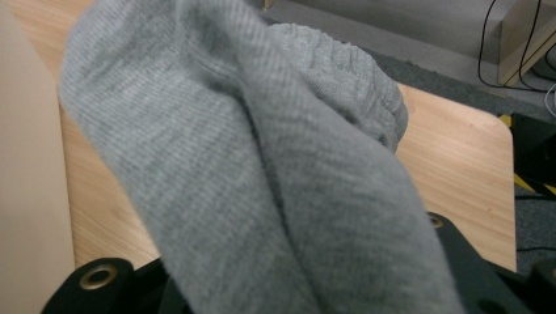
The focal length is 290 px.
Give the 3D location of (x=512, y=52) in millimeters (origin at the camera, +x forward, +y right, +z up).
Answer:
(1214, 1008, 446)

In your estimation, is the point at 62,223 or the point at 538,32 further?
the point at 538,32

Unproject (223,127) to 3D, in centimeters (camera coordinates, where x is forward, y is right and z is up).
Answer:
(6.5, -1.2, 0.7)

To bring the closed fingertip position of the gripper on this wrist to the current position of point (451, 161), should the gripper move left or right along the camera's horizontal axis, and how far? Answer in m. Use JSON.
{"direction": "right", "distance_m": 0.144}

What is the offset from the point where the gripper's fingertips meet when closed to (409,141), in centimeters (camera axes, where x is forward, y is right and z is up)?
(14.6, 11.2, 2.0)

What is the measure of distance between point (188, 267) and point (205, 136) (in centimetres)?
2.9

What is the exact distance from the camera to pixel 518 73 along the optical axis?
1162 mm

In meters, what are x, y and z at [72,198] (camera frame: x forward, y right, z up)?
(0.211, -0.153, -0.031)

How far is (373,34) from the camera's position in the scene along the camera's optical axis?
1373 millimetres

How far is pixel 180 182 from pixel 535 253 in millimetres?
1173

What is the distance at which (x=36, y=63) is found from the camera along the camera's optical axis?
23.2 centimetres

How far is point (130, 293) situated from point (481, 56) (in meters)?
1.677

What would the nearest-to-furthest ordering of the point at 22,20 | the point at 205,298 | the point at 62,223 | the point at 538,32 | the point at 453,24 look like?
the point at 205,298 < the point at 62,223 < the point at 22,20 < the point at 538,32 < the point at 453,24

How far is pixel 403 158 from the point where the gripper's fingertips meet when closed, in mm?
169

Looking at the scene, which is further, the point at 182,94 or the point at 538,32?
the point at 538,32

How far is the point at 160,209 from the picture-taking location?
0.063 meters

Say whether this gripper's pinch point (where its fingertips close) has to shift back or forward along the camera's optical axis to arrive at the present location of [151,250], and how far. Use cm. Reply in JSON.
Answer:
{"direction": "forward", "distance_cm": 8.1}

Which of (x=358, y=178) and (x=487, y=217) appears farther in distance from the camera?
(x=487, y=217)

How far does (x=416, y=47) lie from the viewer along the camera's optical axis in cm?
133.4

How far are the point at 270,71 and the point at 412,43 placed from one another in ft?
5.021

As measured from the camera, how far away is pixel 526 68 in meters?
1.135

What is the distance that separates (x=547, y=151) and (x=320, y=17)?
1088 millimetres

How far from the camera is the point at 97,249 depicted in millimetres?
192

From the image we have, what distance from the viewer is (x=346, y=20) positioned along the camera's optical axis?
1428mm

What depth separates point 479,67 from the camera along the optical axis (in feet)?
4.191

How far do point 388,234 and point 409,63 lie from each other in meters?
1.407

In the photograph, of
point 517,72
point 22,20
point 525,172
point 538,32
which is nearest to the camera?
point 22,20
